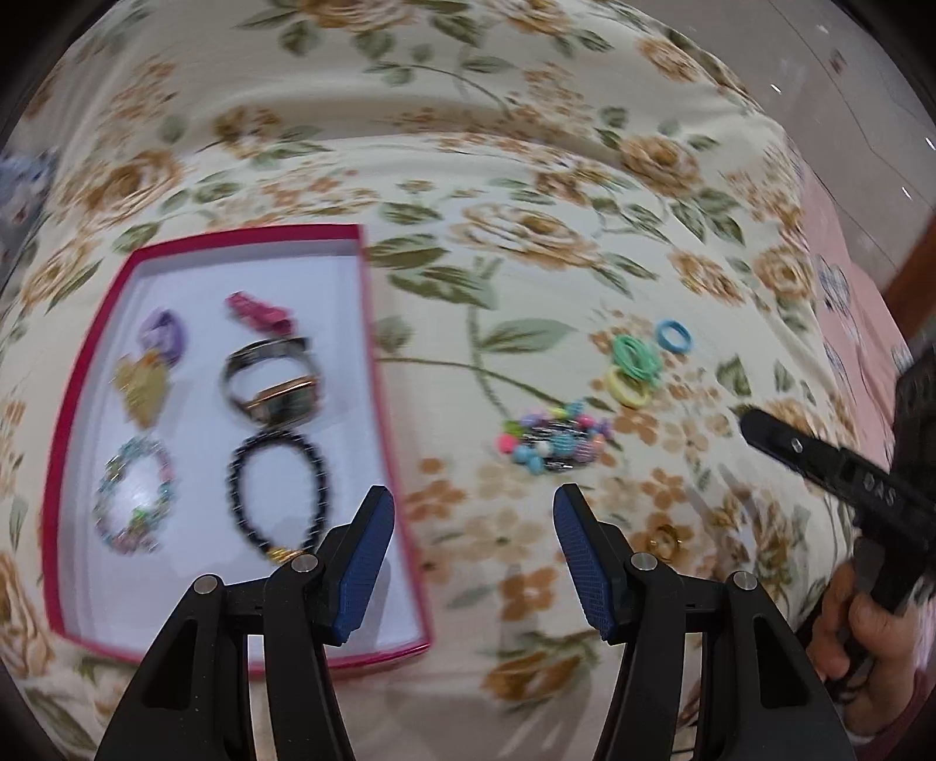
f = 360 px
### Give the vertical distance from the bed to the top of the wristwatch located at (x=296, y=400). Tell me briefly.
It reaches 1.1 inches.

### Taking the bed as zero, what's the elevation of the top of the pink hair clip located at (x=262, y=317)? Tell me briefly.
Its top is 0.9 inches up.

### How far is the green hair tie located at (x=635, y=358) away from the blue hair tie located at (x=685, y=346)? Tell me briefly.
That's roughly 3.0 inches.

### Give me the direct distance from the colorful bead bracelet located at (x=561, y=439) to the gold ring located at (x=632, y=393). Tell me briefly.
roughly 3.5 inches

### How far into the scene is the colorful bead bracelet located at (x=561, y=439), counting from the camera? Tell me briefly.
7.9 inches, roughly.

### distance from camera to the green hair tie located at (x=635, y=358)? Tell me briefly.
It's about 10.5 inches away.

